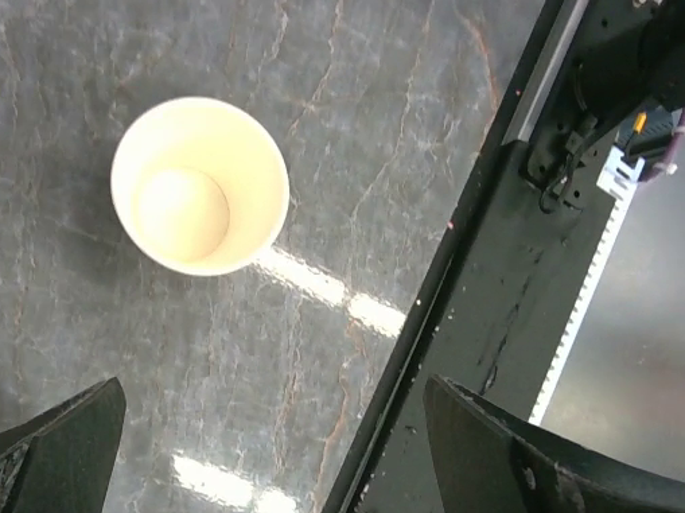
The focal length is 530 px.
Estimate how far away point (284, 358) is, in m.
0.375
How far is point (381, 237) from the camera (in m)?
0.394
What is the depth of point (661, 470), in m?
0.488
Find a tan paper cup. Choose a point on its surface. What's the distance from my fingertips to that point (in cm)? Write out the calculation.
Where the fingertips would meet: at (272, 391), depth ~ 14.9 cm
Tan paper cup: at (199, 178), depth ~ 34.7 cm
Forward = object depth - fingertip depth = 34.7 - 14.9 = 19.8 cm
Right of the fingertips ~ -5.0 cm
Down from the fingertips ~ -11.5 cm
Total distance = sqrt(forward**2 + right**2 + down**2) = sqrt(19.8**2 + (-5.0)**2 + (-11.5)**2) = 23.4 cm
